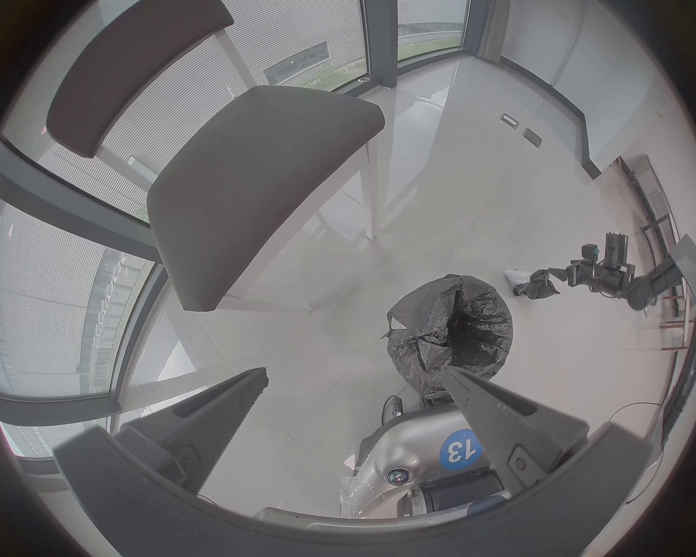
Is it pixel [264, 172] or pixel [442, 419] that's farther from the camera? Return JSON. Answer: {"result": "pixel [442, 419]"}
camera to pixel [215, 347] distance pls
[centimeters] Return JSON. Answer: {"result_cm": 62.8}
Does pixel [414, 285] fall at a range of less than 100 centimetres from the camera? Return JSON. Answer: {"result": true}
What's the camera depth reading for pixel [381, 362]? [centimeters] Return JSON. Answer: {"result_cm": 55.1}
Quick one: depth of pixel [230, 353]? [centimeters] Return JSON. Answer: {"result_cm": 61.6}
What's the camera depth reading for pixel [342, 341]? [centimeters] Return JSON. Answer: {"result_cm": 57.9}
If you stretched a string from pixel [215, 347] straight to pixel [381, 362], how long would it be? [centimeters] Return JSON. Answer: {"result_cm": 63.8}
